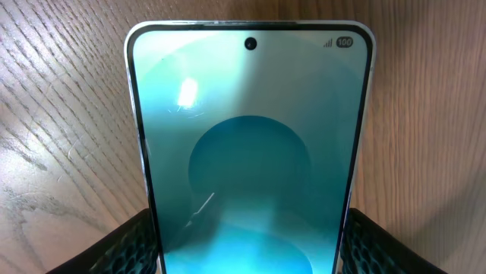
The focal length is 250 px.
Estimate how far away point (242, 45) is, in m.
0.069
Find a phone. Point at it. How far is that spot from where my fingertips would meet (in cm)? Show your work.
Where the fingertips would meet: at (242, 224), depth ≈ 9.5 cm
Phone: at (250, 88), depth ≈ 7.3 cm
Ahead = object depth − fingertip depth = 7.3 − 9.5 = -2.2 cm
Right of the fingertips ≈ 0.3 cm
Down from the fingertips ≈ -4.8 cm
Straight-line distance = √(ahead² + right² + down²) = √((-2.2)² + 0.3² + (-4.8)²) = 5.3 cm
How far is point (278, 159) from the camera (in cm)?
8.0
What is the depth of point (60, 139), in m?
0.167
